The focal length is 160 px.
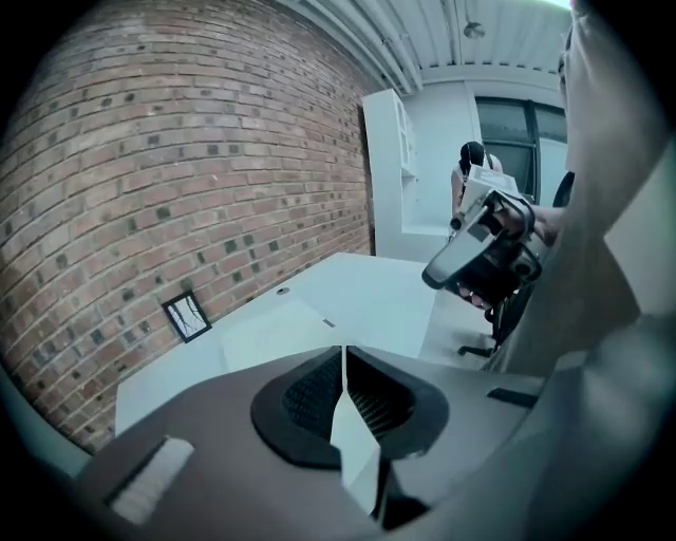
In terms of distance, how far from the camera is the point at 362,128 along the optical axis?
1.101 metres

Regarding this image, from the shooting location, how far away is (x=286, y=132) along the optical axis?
0.595 meters

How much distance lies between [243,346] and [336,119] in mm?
1294

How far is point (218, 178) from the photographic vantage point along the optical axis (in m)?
0.427

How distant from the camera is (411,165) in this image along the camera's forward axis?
1.307 m

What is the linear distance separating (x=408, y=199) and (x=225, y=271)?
1.842 meters

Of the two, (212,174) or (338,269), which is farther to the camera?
(338,269)

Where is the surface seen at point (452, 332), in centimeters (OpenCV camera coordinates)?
(91.0, 52.8, 109.8)

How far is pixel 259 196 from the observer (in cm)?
57.2

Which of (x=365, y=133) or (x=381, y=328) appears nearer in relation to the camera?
(x=381, y=328)

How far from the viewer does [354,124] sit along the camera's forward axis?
3.276 ft

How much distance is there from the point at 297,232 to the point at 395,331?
2.042 feet

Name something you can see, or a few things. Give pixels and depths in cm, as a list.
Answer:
- folder (274, 327): 36.1 cm

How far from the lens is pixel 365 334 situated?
39.2 centimetres

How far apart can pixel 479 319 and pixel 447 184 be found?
5.458 feet

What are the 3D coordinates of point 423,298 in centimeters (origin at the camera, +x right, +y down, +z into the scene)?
(27.2, 10.2, 49.2)

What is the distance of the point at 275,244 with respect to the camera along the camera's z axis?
2.214ft

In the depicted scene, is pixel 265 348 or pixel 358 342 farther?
pixel 358 342
